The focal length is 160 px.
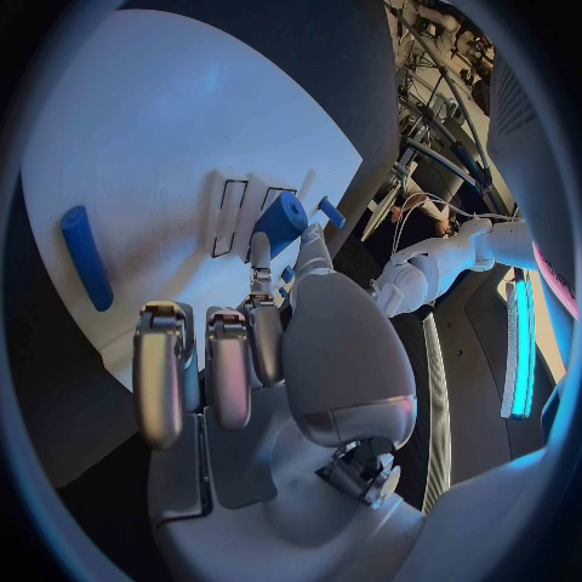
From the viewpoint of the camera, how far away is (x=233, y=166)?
9.7cm

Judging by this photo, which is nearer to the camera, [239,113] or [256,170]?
[239,113]

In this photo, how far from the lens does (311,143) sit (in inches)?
5.31

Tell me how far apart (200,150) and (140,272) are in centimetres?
7.6

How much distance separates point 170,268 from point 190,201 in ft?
0.152

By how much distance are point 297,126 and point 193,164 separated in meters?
0.089

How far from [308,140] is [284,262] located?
16.4cm

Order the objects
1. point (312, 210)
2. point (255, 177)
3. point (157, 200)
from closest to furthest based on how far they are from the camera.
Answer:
point (157, 200) < point (255, 177) < point (312, 210)

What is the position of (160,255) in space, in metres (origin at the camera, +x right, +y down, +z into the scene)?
(-0.088, -0.020, 0.093)

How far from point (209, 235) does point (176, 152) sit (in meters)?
0.058

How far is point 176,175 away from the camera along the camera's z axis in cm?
7.1

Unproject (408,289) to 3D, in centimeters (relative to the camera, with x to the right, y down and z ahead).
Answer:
(24.0, -0.3, 27.2)

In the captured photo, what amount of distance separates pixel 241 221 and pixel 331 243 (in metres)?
0.440

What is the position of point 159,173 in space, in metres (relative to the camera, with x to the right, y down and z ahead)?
(-0.068, -0.050, 0.063)

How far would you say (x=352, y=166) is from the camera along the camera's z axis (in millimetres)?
237

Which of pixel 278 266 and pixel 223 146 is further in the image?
pixel 278 266

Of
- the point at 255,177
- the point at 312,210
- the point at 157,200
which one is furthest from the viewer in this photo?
the point at 312,210

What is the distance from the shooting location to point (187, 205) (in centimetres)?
8.9

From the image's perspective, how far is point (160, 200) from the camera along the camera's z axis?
0.072 meters

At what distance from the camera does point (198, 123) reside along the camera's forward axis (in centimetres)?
6.1

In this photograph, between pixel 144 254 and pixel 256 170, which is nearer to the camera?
pixel 144 254

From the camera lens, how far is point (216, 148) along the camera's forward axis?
3.13 inches

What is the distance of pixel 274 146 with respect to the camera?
10.9 centimetres
